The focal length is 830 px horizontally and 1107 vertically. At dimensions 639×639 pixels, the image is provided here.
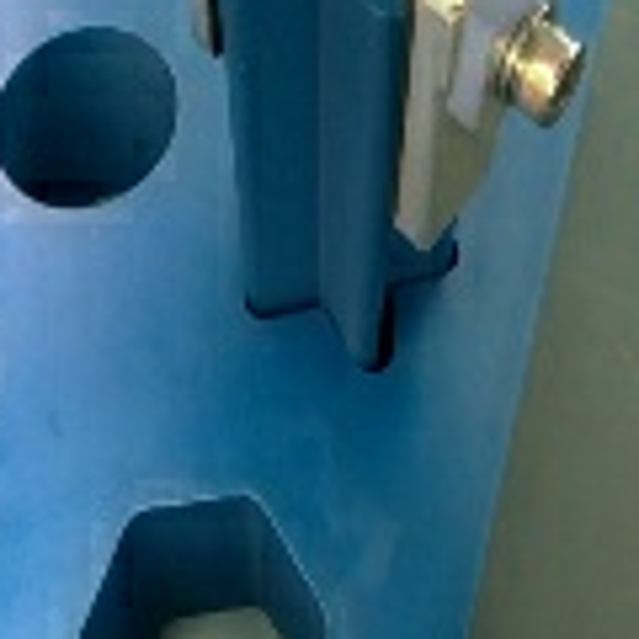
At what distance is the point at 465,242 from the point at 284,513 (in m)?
0.06

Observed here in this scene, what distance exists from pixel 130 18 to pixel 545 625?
0.487 ft

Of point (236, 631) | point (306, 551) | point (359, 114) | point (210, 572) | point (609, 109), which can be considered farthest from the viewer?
point (609, 109)

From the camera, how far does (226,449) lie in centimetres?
15.3

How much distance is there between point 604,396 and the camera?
8.78 inches

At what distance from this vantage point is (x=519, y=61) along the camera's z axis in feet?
0.34

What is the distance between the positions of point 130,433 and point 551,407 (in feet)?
0.38

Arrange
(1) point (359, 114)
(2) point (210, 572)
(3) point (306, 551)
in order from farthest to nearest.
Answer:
(2) point (210, 572)
(3) point (306, 551)
(1) point (359, 114)

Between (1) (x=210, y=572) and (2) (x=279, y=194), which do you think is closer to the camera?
(2) (x=279, y=194)

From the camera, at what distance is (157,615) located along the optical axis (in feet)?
0.59

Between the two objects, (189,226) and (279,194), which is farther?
(189,226)

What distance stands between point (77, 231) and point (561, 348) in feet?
0.43

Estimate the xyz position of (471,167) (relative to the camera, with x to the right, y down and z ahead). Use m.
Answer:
(0.023, -0.017, 0.126)

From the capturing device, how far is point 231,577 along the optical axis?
0.573ft

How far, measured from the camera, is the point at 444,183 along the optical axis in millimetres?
124

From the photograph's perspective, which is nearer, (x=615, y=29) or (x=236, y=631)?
(x=236, y=631)

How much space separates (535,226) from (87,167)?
0.394ft

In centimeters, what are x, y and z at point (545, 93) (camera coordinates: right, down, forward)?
(2.8, -2.1, 10.3)

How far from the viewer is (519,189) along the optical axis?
0.593ft

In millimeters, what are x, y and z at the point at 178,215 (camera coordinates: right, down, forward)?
(-30, -17, 175)

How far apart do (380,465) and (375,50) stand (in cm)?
6.1

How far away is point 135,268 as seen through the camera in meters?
0.17

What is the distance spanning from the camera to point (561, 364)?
22.7 centimetres
